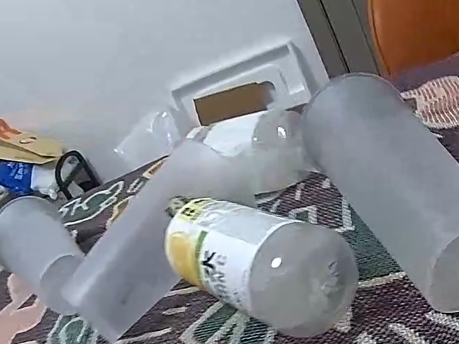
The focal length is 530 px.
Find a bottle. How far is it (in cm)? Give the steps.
Pixel: (285, 272)
Endpoints: (246, 313), (272, 215)
Span in the image = sqrt((272 - 246)**2 + (313 - 215)**2) = 101 px
Real span ~ 5.6 cm
Distance from the camera = focal length * real span / span in the image = 530 * 5.6 / 101 = 29.4 cm
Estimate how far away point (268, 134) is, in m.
0.418
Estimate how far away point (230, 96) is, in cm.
176.7
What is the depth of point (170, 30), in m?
1.701
